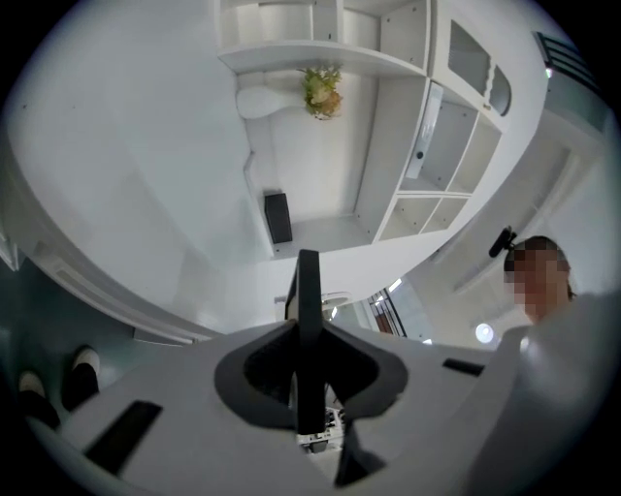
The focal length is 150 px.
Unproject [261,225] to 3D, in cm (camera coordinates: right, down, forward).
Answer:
(-18.1, -8.0, 52.3)

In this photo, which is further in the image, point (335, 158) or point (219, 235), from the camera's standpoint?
point (335, 158)

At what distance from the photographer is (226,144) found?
24.6cm

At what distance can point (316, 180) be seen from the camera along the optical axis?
0.652 m

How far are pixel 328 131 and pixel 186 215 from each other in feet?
1.961

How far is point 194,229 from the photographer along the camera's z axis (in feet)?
0.467

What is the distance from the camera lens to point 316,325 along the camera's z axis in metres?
0.097

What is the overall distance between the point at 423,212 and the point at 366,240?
368 mm

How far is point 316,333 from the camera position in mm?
95

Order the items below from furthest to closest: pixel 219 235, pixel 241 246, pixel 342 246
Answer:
pixel 342 246 → pixel 241 246 → pixel 219 235

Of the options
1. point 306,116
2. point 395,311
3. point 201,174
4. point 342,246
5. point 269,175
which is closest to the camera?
point 201,174

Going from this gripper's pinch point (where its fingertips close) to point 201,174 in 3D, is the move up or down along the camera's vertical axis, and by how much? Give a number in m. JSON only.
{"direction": "up", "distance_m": 0.151}

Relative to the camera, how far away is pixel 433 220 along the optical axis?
32.05 inches

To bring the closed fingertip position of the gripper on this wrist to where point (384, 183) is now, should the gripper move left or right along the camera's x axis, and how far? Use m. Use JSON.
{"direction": "right", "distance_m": 0.291}

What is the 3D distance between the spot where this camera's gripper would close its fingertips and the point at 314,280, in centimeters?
2.9

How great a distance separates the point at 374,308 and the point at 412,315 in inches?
56.88

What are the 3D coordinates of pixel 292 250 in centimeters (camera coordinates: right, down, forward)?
(-8.5, 1.8, 69.3)

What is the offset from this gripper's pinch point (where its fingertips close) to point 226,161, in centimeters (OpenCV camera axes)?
(-17.9, -22.9, 14.0)

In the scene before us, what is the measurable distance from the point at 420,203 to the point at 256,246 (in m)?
0.843

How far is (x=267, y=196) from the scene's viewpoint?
0.632 metres

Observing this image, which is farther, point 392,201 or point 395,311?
point 395,311

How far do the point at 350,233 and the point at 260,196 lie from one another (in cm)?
48.1

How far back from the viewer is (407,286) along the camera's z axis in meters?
4.430

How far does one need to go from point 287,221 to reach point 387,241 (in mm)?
529

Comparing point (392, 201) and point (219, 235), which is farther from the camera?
point (392, 201)

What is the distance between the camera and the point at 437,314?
3405mm

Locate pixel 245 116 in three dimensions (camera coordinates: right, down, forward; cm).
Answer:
(-19.5, -39.6, 33.4)
